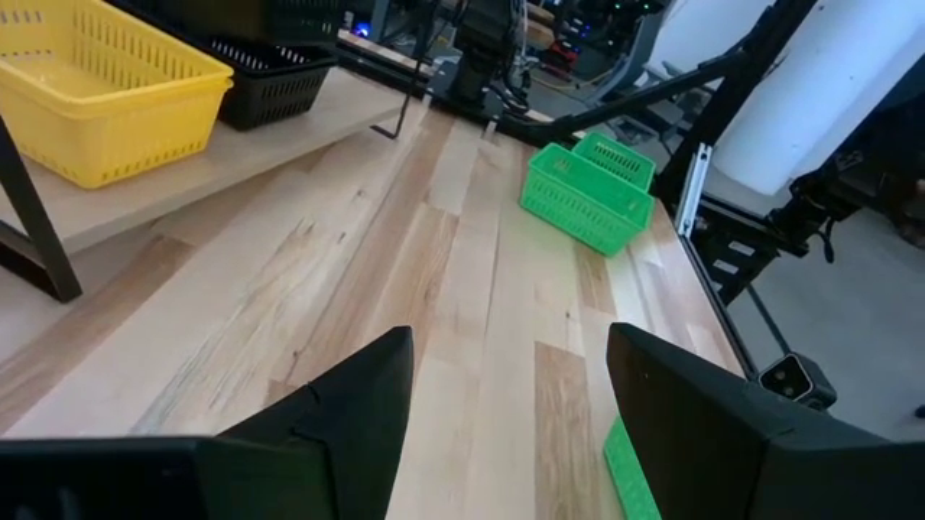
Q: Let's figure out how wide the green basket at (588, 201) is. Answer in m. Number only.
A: 0.161
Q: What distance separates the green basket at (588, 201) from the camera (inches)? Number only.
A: 20.9
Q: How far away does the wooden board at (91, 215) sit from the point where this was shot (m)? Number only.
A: 0.260
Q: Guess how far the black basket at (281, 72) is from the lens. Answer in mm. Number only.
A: 378
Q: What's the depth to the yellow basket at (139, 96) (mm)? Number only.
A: 256
